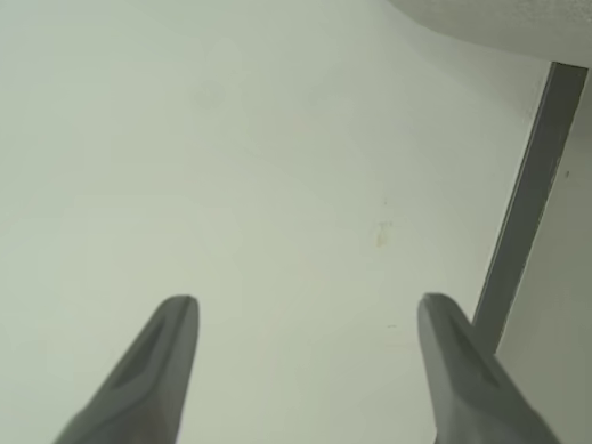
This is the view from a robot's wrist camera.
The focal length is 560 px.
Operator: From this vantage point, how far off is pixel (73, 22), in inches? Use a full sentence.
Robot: The estimated depth of pixel (73, 22) from the camera is 20 inches.
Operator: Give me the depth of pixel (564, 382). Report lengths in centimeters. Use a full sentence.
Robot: Pixel (564, 382) is at a depth of 61 centimeters.
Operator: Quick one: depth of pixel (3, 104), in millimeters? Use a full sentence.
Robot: The range from the camera to pixel (3, 104) is 533 millimeters.
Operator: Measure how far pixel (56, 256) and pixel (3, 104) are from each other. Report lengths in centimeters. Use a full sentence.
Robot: A straight line from pixel (56, 256) to pixel (3, 104) would be 15 centimeters long.
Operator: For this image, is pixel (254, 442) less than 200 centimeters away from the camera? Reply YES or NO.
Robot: YES
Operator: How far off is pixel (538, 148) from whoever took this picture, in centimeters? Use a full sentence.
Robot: The distance between the lens and pixel (538, 148) is 64 centimeters.
